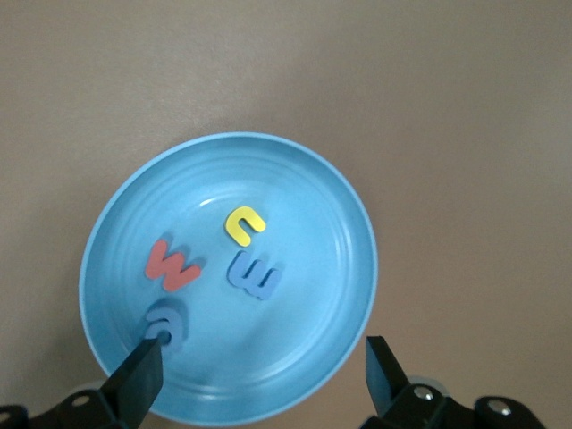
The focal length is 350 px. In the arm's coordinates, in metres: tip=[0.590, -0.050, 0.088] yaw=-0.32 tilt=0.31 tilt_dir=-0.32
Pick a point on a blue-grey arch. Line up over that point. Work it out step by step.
Blue-grey arch: at (164, 322)
Where the gripper would land: (235, 288)
Offset right in the image ~ -0.047 m
Offset up in the image ~ -0.018 m
Image right, in the arm's axes = (cos(yaw), sin(yaw)) = (cos(-0.32), sin(-0.32)) = (0.949, -0.315)
Image up, in the arm's axes = (-sin(yaw), cos(yaw)) = (0.315, 0.949)
Move = offset right * image right + offset up * image up = -0.047 * (0.949, -0.315) + (-0.018) * (0.315, 0.949) = (-0.050, -0.002) m
Goal = tip + move = (0.590, -0.050) + (-0.050, -0.002) = (0.540, -0.052) m
Distance to move = sqrt((-0.050)**2 + (-0.002)**2) = 0.050 m
Lined up to begin with (within 0.02 m)? 0.050 >= 0.02, so no
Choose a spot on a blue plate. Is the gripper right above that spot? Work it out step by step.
Blue plate: at (321, 205)
Where the gripper would land: (235, 288)
Offset right in the image ~ 0.066 m
Offset up in the image ~ 0.056 m
Image right, in the arm's axes = (cos(yaw), sin(yaw)) = (cos(-0.32), sin(-0.32)) = (0.949, -0.315)
Image up, in the arm's axes = (-sin(yaw), cos(yaw)) = (0.315, 0.949)
Move = offset right * image right + offset up * image up = 0.066 * (0.949, -0.315) + 0.056 * (0.315, 0.949) = (0.080, 0.032) m
Goal = tip + move = (0.590, -0.050) + (0.080, 0.032) = (0.670, -0.018) m
Distance to move = sqrt(0.080**2 + 0.032**2) = 0.086 m
Lined up (within 0.02 m)? 0.086 >= 0.02, so no
